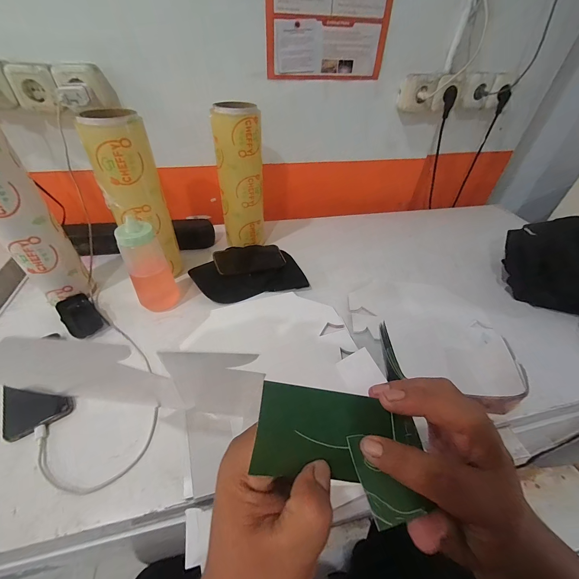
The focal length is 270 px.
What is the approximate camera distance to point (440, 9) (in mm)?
616

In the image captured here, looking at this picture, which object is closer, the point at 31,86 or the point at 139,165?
the point at 139,165

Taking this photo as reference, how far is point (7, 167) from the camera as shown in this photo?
1.278 ft

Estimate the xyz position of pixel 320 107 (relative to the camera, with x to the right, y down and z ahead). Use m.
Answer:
(0.084, -0.489, 0.725)

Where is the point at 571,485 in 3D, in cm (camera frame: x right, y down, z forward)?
(107.6, 74.9, 103.1)

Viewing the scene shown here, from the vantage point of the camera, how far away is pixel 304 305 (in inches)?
20.96

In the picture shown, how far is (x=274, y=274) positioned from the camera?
1.956ft

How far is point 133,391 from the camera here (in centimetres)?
41.5

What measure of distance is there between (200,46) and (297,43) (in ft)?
0.73

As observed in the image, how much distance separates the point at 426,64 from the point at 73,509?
108.7 centimetres

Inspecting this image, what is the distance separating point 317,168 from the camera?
86.2 cm

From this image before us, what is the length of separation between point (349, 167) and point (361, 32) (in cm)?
32.0

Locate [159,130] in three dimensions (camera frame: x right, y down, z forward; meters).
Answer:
(-0.313, -0.382, 0.650)

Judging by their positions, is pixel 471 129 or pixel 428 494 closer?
pixel 428 494

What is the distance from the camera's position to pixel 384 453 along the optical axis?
16.8 cm

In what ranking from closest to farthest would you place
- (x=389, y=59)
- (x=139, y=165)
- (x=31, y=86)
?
1. (x=139, y=165)
2. (x=31, y=86)
3. (x=389, y=59)

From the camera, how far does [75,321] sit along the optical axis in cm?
49.6

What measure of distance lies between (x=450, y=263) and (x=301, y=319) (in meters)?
0.46

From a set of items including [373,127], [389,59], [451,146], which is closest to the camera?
[389,59]

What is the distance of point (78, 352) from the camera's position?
17.82 inches

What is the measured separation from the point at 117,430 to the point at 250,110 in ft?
1.92

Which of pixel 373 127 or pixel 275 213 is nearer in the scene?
pixel 373 127

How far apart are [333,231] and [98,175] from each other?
549 millimetres
